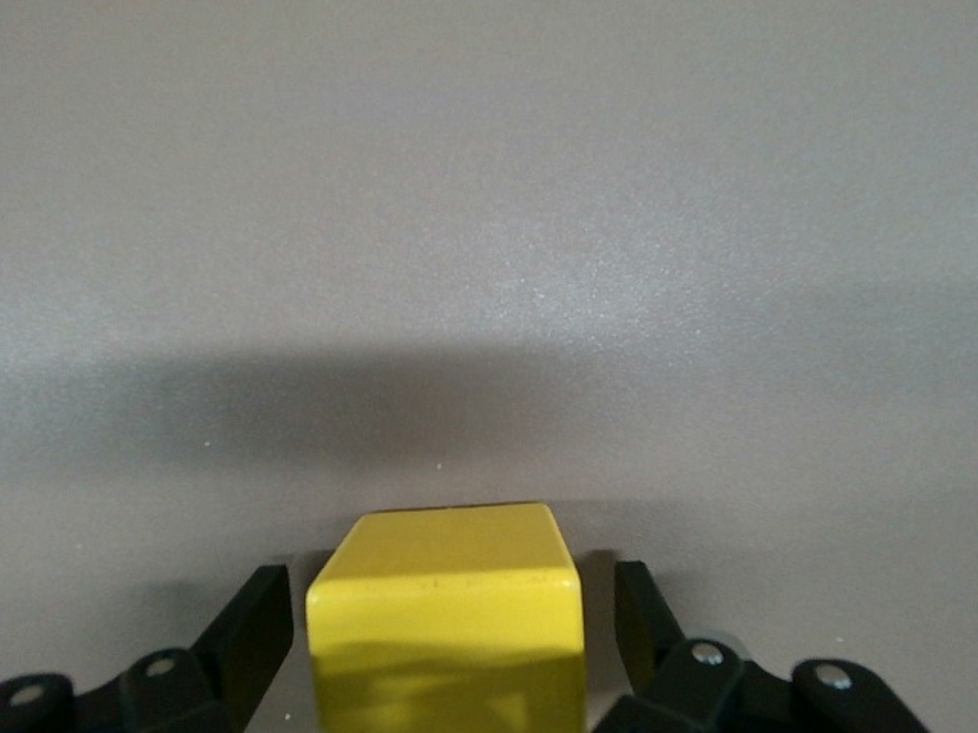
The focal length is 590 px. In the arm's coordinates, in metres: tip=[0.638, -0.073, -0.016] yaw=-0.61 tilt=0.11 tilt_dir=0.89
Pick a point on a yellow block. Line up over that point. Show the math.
Yellow block: pixel (446, 626)
Where the gripper would land: (453, 584)
Offset right in the image ≈ 0.002 m
Offset up in the image ≈ 0.013 m, ignoring height (the point only appears below the landing spot because of the viewpoint)
Image right, in the arm's axes = (cos(yaw), sin(yaw)) = (cos(-0.61), sin(-0.61)) = (0.820, -0.573)
Image up, in the arm's axes = (-sin(yaw), cos(yaw)) = (0.573, 0.820)
Move = offset right × image right + offset up × image up = 0.002 × (0.820, -0.573) + 0.013 × (0.573, 0.820) = (0.009, 0.010) m
Goal = tip + move = (0.638, -0.073) + (0.009, 0.010) = (0.647, -0.063) m
Length of the move = √(0.009² + 0.010²) = 0.013 m
Lined up to begin with (within 0.02 m)? 0.013 < 0.02, so yes
